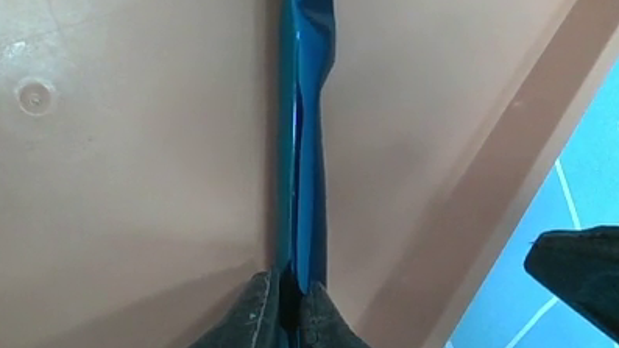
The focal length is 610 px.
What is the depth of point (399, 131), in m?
0.174
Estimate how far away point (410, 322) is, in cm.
16.7
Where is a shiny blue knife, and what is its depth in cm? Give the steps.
Location: (309, 0)
Edges: (279, 148), (322, 150)
Apparent size = √((322 − 279)² + (150 − 148)²) = 43 px
Actual size ≈ 1.1 cm
Distance = focal length × actual size ÷ apparent size = 610 × 1.1 ÷ 43 = 15.6 cm
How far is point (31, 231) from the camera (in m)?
0.127
